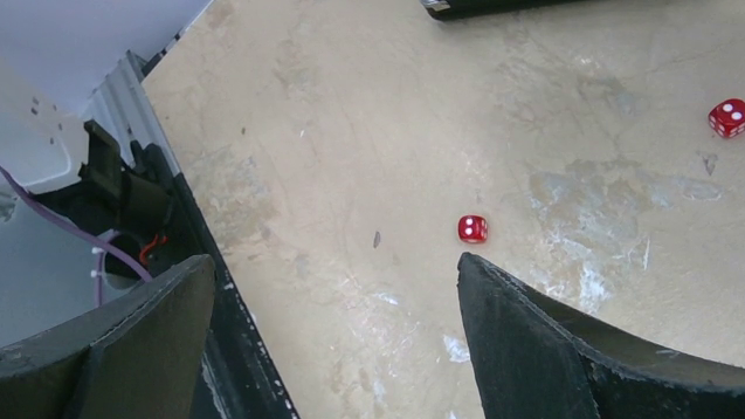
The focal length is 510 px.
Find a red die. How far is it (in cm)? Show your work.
Pixel: (731, 115)
Edge pixels: (718, 104), (744, 130)
Apparent size = √((744 − 718)² + (130 − 104)²) = 37 px
Physical size ≈ 2.2 cm
Depth = focal length × physical size ÷ apparent size = 510 × 2.2 ÷ 37 = 30.3 cm
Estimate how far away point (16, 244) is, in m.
0.737
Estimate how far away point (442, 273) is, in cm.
39.1
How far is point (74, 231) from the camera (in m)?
0.490
